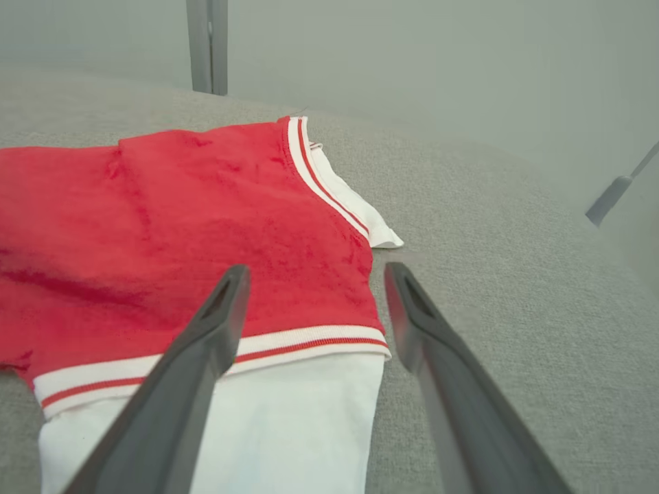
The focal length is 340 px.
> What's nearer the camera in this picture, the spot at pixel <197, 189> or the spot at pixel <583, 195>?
The spot at pixel <197, 189>
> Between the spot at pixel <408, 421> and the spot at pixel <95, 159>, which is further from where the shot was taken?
The spot at pixel <95, 159>
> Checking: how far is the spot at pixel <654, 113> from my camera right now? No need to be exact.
Roughly 0.74 m
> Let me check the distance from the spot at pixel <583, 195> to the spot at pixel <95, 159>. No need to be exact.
Roughly 1.04 m
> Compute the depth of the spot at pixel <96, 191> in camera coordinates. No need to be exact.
Roughly 0.19 m
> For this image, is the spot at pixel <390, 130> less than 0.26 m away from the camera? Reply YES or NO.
NO
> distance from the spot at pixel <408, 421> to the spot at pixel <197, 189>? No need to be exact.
Roughly 0.18 m
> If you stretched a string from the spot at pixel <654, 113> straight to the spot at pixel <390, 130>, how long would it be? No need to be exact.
Roughly 0.72 m
